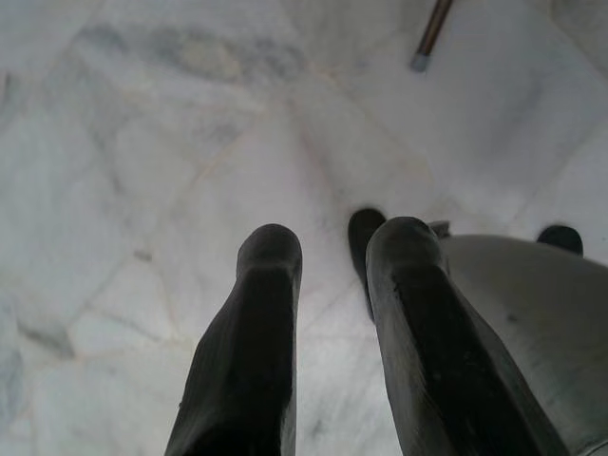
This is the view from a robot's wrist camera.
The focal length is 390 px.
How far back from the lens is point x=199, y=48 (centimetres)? About 60.3 cm.
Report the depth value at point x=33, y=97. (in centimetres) About 63.0 cm.
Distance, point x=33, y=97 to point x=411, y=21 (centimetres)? About 61.1 cm.
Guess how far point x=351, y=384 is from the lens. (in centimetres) About 61.9 cm.
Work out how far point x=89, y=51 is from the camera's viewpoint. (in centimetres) About 61.5 cm.
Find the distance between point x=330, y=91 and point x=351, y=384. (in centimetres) About 45.9 cm.
